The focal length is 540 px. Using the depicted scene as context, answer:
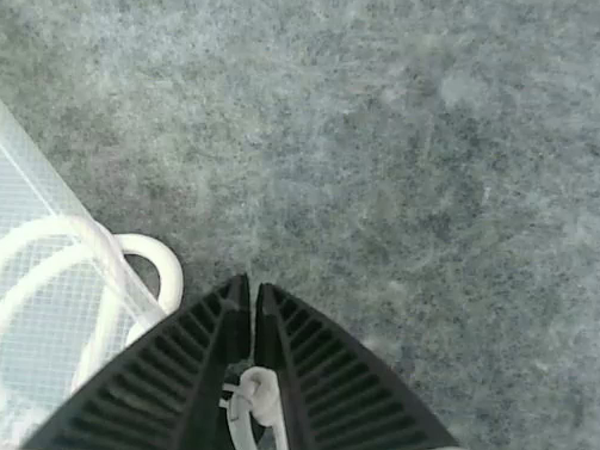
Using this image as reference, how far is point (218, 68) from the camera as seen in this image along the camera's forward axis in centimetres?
14.8

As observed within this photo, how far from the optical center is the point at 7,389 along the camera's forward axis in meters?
0.13

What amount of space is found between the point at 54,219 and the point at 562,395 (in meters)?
0.13

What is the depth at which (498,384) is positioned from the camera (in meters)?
0.14

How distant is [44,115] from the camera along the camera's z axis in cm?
14.9

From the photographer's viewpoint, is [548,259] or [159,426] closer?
[159,426]

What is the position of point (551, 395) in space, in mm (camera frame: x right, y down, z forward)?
(62, 42, 134)

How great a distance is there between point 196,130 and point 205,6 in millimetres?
36

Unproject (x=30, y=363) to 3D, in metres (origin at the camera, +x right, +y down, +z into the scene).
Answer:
(-0.066, 0.034, 0.132)

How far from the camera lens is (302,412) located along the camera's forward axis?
0.09 metres

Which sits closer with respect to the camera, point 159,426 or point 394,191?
point 159,426

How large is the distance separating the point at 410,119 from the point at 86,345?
0.329ft

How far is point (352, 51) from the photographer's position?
14.6 centimetres

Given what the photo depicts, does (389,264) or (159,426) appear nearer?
(159,426)

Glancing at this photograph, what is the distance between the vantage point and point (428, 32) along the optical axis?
0.15 meters

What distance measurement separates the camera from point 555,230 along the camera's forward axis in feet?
0.46

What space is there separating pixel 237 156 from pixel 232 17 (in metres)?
0.04

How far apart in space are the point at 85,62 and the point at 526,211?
0.13 m

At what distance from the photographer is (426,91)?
144 millimetres

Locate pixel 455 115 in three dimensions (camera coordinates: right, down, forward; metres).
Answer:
(0.041, -0.029, 0.143)

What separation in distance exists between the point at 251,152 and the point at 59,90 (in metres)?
0.06
